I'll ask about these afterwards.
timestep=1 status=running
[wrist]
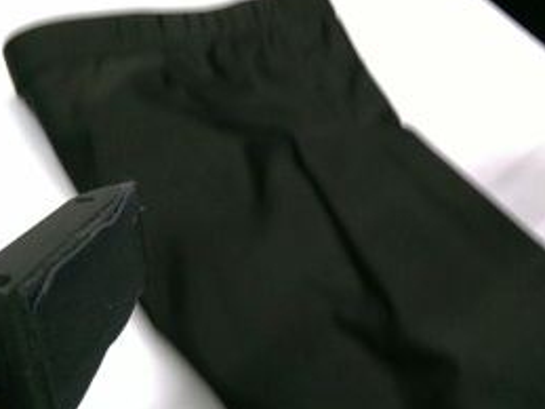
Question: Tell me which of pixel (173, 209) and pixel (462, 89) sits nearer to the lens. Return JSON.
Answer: {"value": "pixel (173, 209)"}

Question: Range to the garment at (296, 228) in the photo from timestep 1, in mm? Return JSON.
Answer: {"value_mm": 224}

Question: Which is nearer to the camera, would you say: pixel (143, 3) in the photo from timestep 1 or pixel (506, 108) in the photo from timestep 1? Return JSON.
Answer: {"value": "pixel (143, 3) in the photo from timestep 1"}

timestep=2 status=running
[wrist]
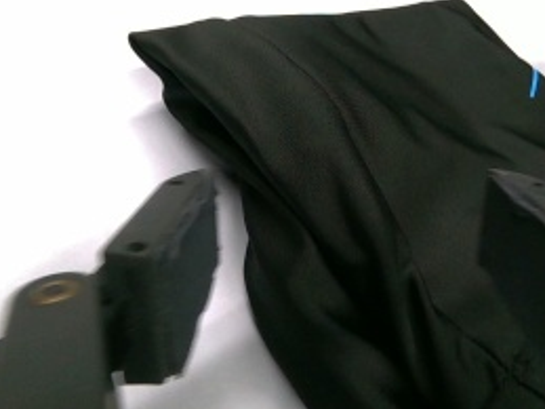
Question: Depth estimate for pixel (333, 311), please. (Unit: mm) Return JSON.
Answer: {"value_mm": 116}

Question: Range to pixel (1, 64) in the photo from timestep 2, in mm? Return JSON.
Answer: {"value_mm": 153}

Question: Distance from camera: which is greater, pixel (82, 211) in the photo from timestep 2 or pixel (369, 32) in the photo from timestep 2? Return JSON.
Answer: {"value": "pixel (369, 32) in the photo from timestep 2"}

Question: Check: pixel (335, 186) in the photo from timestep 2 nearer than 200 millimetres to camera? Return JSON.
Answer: {"value": true}

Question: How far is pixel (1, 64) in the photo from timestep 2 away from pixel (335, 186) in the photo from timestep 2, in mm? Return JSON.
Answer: {"value_mm": 114}

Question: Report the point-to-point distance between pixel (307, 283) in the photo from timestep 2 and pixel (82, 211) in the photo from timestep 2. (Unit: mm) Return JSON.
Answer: {"value_mm": 68}

